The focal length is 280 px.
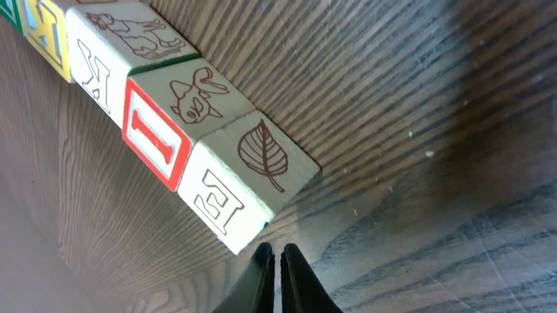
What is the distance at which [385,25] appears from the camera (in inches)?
2.70

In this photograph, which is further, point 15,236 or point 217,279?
point 15,236

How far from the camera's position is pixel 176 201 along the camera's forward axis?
169 mm

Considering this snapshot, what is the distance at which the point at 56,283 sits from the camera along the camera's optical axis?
570 millimetres

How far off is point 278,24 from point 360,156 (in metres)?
0.047

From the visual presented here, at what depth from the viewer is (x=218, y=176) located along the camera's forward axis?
8.1 cm

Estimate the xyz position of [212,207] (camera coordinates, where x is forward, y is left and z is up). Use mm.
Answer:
(88, 20, -16)

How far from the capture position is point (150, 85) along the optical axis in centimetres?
8.5

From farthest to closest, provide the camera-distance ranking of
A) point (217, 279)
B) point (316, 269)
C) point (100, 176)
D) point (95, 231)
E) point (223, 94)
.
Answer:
point (95, 231) > point (100, 176) > point (217, 279) > point (316, 269) > point (223, 94)

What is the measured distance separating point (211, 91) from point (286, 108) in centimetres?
2.6

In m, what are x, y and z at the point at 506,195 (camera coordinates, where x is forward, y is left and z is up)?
(0.070, -0.058, -0.010)

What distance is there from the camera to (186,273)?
211 mm

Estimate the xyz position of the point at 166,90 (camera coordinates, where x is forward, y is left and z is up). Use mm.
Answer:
(87, 34, 20)

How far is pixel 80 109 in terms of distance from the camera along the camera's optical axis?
0.625 ft

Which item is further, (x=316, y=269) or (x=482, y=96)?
(x=316, y=269)

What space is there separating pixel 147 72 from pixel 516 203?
10.9 cm

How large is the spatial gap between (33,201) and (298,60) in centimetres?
54.0

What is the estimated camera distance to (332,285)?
4.81 inches

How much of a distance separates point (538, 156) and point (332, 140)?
0.163 ft

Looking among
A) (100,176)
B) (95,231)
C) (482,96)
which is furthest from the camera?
(95,231)

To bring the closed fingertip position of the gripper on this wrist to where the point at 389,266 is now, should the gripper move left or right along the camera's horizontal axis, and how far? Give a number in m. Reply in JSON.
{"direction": "right", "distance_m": 0.041}

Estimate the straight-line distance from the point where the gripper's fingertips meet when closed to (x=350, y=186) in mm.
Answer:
35

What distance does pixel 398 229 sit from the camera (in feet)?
0.301

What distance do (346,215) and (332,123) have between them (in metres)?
0.035

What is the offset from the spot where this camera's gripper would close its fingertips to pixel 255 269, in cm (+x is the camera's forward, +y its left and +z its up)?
(-2.2, 0.5, 0.5)

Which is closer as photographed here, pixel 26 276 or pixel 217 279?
pixel 217 279

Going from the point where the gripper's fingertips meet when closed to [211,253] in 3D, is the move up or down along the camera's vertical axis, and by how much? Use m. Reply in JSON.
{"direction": "down", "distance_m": 0.026}
